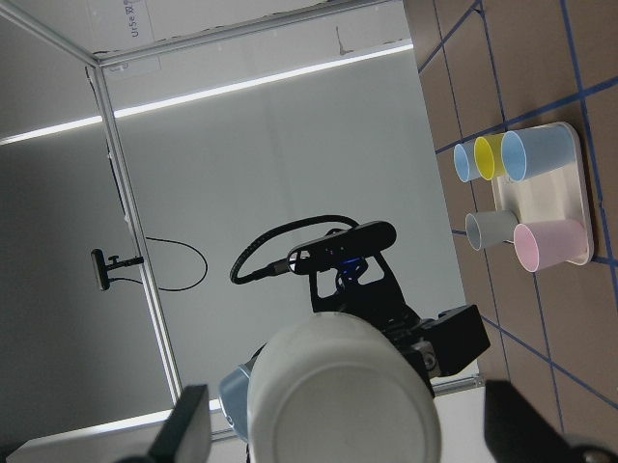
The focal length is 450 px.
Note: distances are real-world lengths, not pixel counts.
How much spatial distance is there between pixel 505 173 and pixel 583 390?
0.413 metres

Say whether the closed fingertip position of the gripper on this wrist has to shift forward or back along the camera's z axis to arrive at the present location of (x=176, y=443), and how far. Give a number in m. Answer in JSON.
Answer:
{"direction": "back", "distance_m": 0.047}

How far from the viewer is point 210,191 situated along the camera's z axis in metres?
2.270

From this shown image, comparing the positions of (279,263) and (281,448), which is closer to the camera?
(281,448)

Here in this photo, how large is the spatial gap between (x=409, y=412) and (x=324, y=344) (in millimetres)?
36

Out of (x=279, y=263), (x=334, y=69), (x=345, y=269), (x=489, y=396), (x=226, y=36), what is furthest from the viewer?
(x=334, y=69)

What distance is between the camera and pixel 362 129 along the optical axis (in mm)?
2219

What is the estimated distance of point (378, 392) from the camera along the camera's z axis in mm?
150

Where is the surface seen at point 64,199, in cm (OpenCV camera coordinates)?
(-129.8, -15.3, 231.0)

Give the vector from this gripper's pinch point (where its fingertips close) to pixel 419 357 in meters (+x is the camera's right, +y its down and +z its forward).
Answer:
(0.041, 0.003, 0.059)

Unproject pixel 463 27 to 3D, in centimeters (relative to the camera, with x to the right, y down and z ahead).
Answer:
(31.2, -42.3, 93.6)

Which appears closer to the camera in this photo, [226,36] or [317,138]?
[226,36]

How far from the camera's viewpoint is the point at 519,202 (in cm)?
86.4

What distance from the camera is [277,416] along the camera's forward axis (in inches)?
5.88

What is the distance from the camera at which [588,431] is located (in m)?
0.800

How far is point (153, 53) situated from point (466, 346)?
4.411 ft

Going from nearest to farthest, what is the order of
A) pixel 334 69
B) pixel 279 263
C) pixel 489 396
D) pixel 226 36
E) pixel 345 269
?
pixel 489 396
pixel 345 269
pixel 279 263
pixel 226 36
pixel 334 69

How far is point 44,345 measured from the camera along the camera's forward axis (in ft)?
7.890

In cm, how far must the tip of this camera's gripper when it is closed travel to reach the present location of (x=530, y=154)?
57.6

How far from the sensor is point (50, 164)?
229.3 centimetres

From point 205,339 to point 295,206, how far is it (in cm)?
84.8

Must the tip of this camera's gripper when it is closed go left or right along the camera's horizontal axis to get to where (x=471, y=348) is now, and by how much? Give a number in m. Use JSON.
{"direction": "right", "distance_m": 0.078}

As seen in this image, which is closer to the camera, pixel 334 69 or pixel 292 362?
pixel 292 362

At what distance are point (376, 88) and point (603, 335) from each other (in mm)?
1741

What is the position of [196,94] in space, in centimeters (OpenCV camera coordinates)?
(-58.9, -67.2, 222.5)

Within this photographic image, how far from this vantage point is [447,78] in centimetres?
109.1

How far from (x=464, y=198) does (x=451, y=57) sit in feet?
1.150
